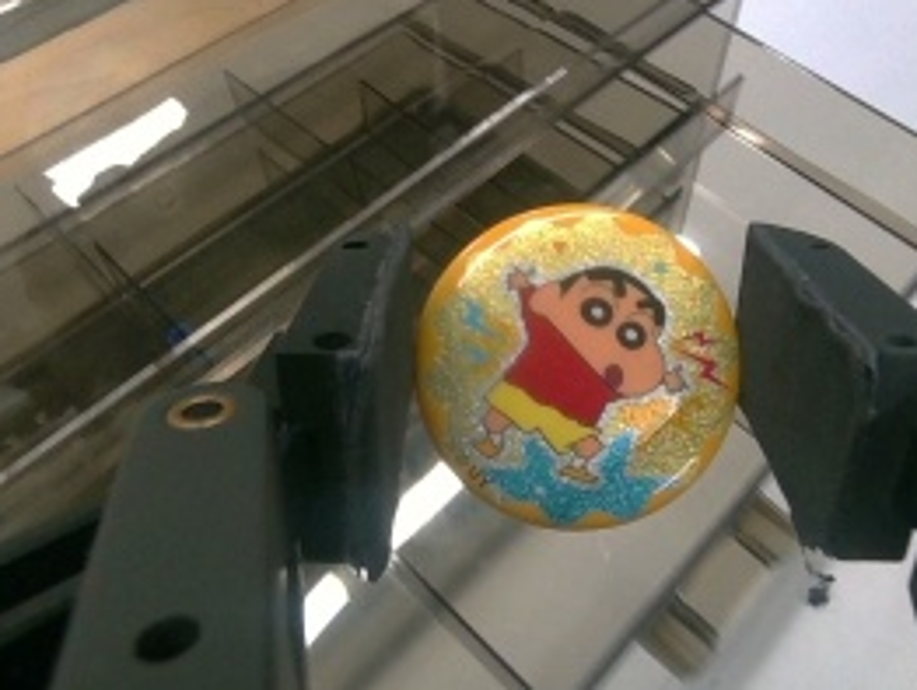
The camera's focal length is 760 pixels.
Q1. How wide must the gripper open to fit around the round badge?
A1. ~0.042m

